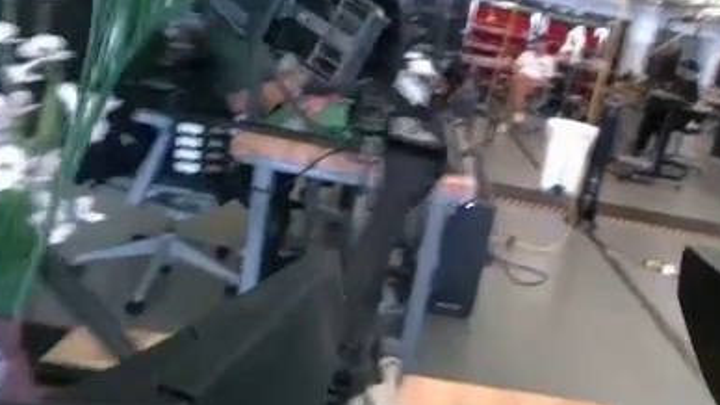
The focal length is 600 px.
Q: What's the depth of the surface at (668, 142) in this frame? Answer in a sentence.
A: The camera depth at the surface at (668, 142) is 5.02 meters.
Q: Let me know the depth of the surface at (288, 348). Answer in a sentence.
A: Relative to the camera, the surface at (288, 348) sits at a depth of 0.08 meters.
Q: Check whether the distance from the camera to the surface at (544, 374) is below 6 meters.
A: Yes
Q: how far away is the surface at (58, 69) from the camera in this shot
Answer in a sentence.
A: The surface at (58, 69) lies at roughly 0.56 meters from the camera.
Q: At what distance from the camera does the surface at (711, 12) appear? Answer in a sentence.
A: The camera depth at the surface at (711, 12) is 4.65 meters.
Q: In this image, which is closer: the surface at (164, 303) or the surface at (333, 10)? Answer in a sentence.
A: Between the surface at (164, 303) and the surface at (333, 10), the one that comes first in depth is the surface at (333, 10).
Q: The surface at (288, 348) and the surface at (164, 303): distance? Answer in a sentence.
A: The segment joining the surface at (288, 348) and the surface at (164, 303) has a length of 2.58 meters.
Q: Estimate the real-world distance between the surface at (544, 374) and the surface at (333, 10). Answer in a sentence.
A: The straight-line distance between the surface at (544, 374) and the surface at (333, 10) is 2.36 meters.
